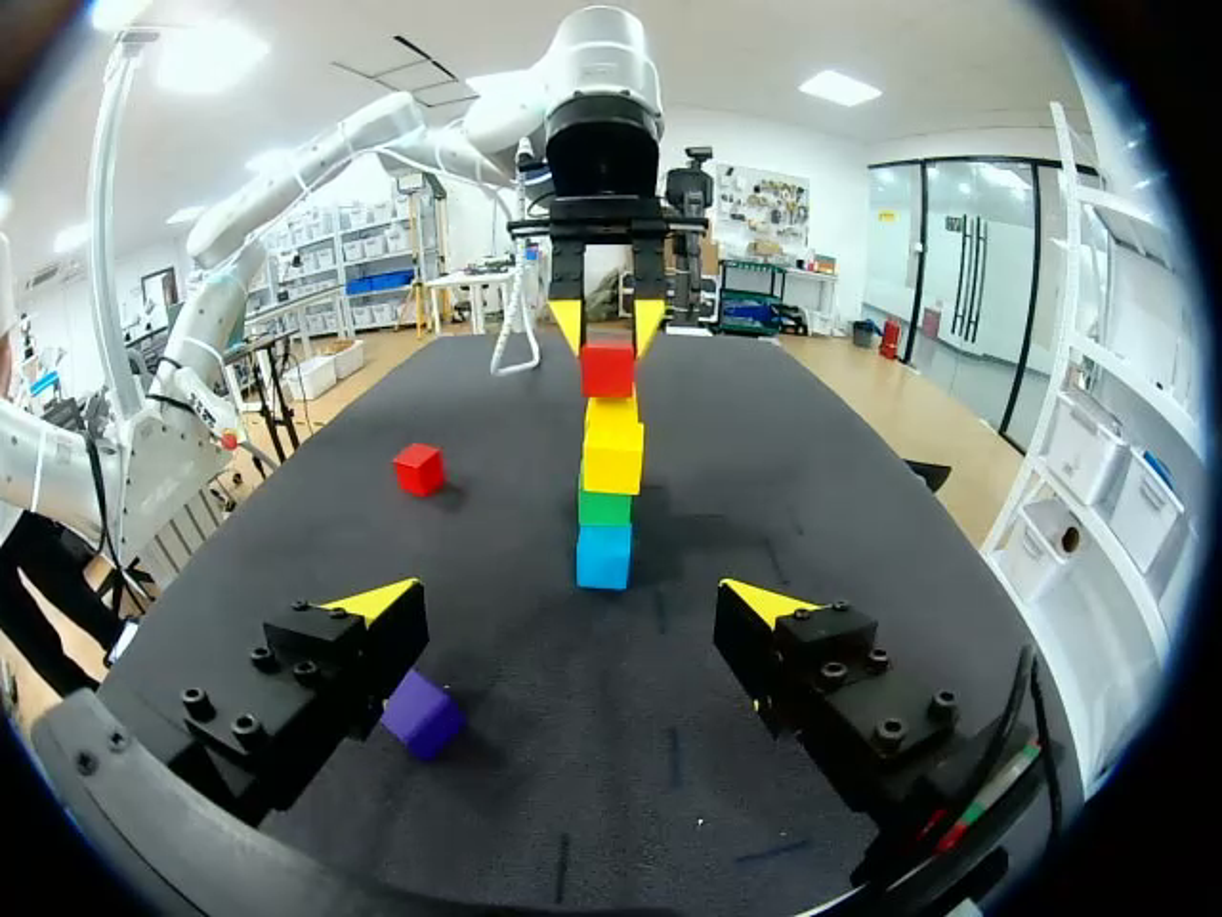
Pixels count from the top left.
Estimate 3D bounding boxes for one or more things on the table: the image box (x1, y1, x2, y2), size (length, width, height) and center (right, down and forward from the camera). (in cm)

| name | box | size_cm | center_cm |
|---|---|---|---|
| blue cube | [577, 525, 632, 590] | [2.8, 2.1, 3.1] | [-0.4, 6.1, 23.3] |

